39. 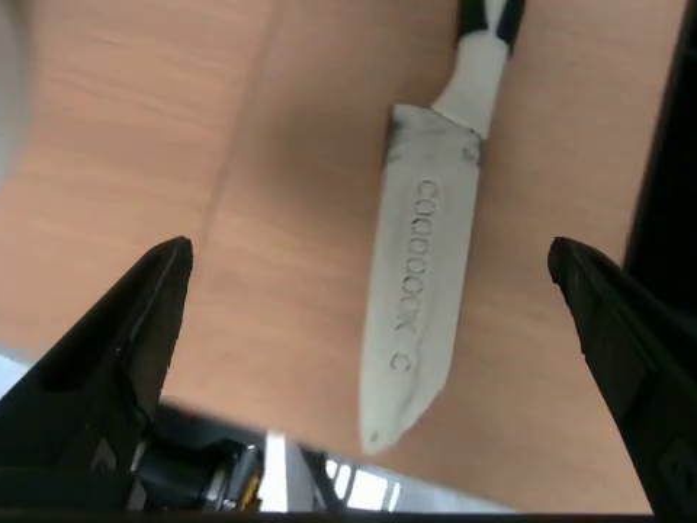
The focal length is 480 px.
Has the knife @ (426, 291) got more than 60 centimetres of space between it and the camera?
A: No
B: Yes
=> A: No
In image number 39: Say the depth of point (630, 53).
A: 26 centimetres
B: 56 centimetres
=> A: 26 centimetres
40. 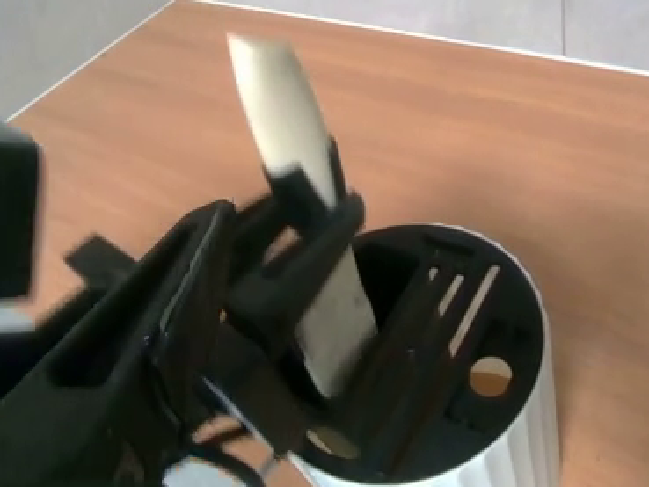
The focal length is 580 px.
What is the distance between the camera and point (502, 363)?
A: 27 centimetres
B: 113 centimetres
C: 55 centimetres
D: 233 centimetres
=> A: 27 centimetres
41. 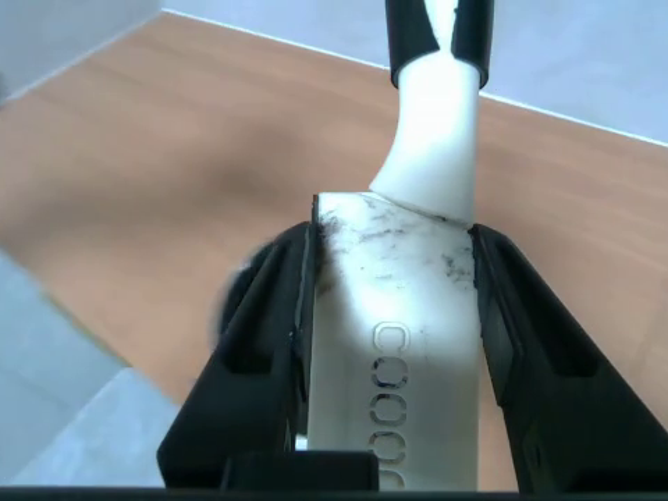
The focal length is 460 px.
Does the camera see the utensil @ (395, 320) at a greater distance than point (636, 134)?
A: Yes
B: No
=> B: No
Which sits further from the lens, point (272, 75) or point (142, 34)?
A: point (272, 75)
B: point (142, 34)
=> B: point (142, 34)
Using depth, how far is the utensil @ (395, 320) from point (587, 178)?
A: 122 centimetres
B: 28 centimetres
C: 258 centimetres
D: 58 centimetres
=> D: 58 centimetres
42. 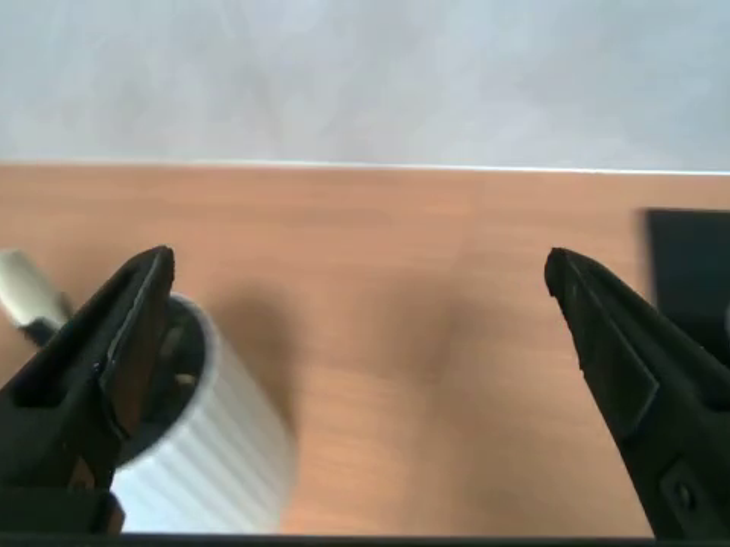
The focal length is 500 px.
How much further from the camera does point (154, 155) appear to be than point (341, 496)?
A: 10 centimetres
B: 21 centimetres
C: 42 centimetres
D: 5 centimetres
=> C: 42 centimetres
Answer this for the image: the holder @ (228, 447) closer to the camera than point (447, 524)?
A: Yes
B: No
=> A: Yes
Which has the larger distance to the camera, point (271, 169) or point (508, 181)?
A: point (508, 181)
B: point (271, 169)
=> B: point (271, 169)
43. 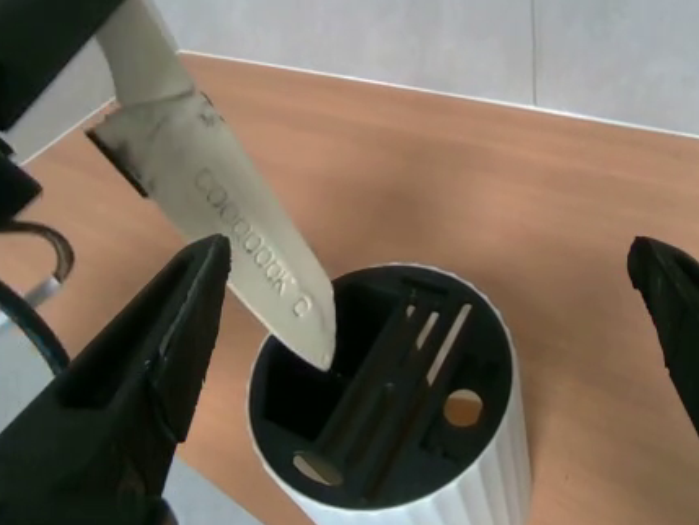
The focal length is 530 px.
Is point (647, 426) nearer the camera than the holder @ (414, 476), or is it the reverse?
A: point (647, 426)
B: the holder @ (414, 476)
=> B: the holder @ (414, 476)
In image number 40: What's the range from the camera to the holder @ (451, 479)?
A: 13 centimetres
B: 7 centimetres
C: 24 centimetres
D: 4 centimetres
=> C: 24 centimetres
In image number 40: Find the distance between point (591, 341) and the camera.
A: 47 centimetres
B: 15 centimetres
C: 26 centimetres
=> A: 47 centimetres
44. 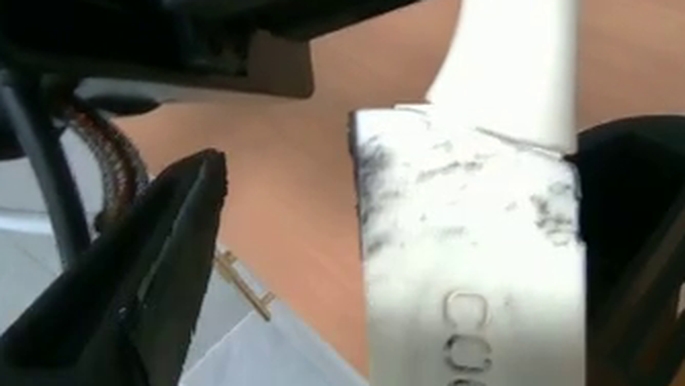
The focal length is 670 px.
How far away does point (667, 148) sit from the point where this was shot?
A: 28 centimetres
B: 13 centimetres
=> A: 28 centimetres
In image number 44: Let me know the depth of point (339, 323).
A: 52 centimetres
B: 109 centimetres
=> A: 52 centimetres
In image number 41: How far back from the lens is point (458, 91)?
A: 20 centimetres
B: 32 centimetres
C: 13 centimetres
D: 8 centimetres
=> C: 13 centimetres
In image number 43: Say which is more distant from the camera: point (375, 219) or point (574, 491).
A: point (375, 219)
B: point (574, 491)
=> A: point (375, 219)
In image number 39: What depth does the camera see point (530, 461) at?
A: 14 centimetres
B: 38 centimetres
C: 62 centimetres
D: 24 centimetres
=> D: 24 centimetres
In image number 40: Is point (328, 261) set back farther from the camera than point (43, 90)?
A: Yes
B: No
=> B: No
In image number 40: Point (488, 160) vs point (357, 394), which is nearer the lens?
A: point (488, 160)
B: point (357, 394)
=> B: point (357, 394)
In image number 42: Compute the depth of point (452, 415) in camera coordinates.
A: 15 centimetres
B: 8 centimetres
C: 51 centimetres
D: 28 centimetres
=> C: 51 centimetres
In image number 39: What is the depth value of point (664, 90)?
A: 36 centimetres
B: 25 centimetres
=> B: 25 centimetres
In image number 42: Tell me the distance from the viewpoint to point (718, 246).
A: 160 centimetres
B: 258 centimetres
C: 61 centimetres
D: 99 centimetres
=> C: 61 centimetres
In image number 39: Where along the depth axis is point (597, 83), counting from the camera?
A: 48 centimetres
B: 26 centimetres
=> B: 26 centimetres
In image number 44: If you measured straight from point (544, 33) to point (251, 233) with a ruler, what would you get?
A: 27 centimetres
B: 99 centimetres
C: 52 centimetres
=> C: 52 centimetres
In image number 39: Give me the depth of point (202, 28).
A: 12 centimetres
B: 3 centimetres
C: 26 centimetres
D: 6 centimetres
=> C: 26 centimetres
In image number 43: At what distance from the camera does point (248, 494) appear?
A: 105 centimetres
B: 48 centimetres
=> B: 48 centimetres
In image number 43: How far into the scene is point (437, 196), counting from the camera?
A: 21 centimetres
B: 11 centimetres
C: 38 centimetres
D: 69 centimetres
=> D: 69 centimetres
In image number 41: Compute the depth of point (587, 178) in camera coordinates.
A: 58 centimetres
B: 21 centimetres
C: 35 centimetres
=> A: 58 centimetres
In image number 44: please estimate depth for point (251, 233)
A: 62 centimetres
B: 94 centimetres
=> A: 62 centimetres
